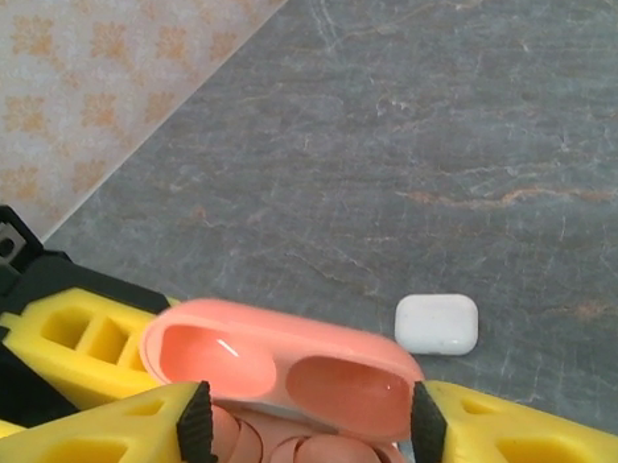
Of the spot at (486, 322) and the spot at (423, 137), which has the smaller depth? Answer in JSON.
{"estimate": "spot at (486, 322)"}

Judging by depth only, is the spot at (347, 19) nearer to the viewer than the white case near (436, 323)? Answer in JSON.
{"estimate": false}

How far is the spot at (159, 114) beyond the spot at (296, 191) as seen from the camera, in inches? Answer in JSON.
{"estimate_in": 9.6}

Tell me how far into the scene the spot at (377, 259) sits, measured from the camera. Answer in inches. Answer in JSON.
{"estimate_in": 17.5}

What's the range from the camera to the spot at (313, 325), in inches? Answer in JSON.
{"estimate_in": 4.2}

